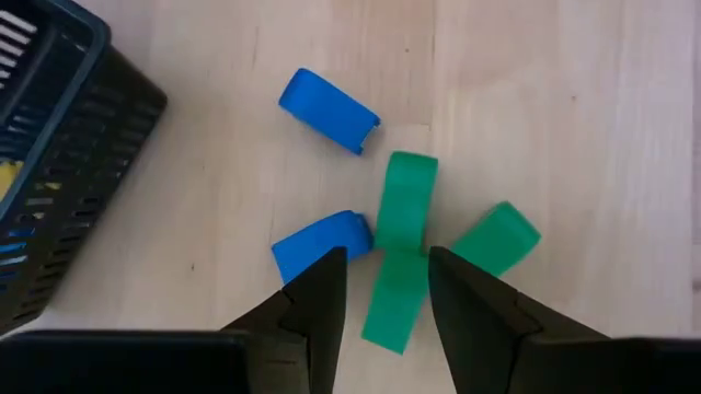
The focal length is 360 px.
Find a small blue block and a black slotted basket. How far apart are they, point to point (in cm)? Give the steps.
Small blue block: at (314, 100), depth ≈ 13.9 cm
Black slotted basket: at (81, 104), depth ≈ 12.4 cm
Difference across the image ≈ 8.1 cm
Depth difference = 13.9 - 12.4 = 1.5 cm
Total distance = sqrt(difference across the image^2 + depth difference^2) = sqrt(8.1^2 + 1.5^2) = 8.2 cm
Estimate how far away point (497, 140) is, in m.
0.144
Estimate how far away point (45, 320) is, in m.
0.179
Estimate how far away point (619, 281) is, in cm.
13.2
